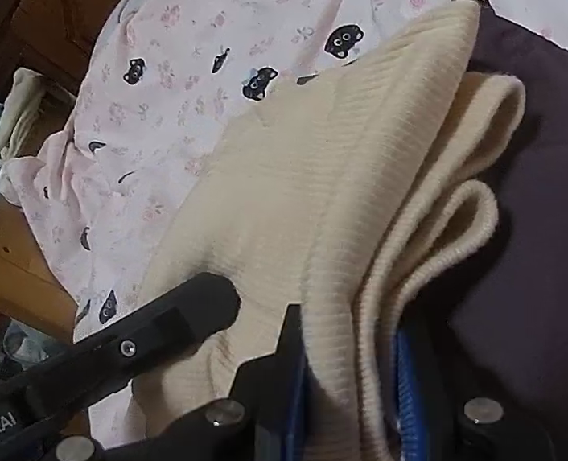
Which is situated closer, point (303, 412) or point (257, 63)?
point (303, 412)

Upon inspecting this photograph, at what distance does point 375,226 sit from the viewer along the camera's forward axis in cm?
10.2

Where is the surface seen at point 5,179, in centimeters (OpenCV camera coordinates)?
(-39.5, -6.3, 61.3)

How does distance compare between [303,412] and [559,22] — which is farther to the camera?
[559,22]

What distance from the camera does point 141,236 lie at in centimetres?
38.9

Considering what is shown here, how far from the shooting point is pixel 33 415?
0.11m

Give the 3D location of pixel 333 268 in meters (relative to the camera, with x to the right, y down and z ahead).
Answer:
(0.010, 0.008, 0.101)

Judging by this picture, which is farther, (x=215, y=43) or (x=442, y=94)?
(x=215, y=43)

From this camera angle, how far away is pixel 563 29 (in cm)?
19.7

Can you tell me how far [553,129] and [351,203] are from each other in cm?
6.2

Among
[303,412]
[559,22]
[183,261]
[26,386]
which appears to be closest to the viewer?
[303,412]

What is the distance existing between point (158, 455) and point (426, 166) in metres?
0.08

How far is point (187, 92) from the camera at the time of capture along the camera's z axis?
530 mm

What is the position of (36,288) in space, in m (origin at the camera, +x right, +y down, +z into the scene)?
(-0.292, 0.072, 0.527)

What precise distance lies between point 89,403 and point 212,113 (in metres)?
0.35

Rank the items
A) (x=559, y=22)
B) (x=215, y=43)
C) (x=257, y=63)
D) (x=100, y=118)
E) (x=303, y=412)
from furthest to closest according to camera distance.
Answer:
1. (x=100, y=118)
2. (x=215, y=43)
3. (x=257, y=63)
4. (x=559, y=22)
5. (x=303, y=412)

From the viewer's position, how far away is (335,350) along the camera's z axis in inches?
3.85

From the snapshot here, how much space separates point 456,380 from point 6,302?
0.51 m

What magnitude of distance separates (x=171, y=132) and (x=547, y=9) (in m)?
0.39

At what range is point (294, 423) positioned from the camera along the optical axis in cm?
8.2

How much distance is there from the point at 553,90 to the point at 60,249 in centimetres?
56.8

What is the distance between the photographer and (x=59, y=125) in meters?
0.93

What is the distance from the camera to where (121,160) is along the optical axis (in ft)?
1.79
